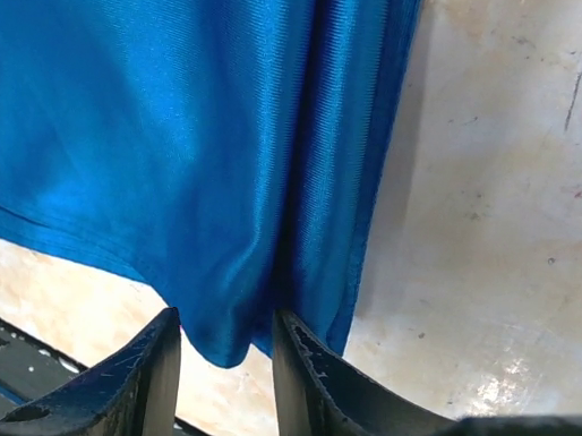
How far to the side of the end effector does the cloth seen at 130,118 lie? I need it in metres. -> 0.031 m left.
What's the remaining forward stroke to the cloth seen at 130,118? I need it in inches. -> 2.1 in.
